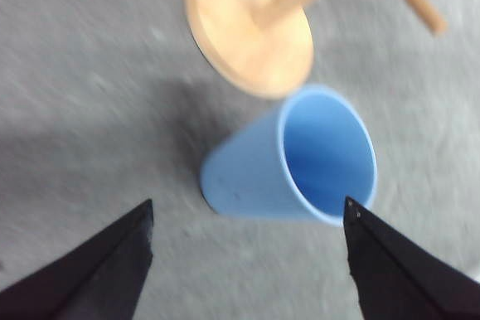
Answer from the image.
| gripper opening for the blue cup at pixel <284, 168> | 7.5cm. |
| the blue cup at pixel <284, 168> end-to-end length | 11.4cm. |
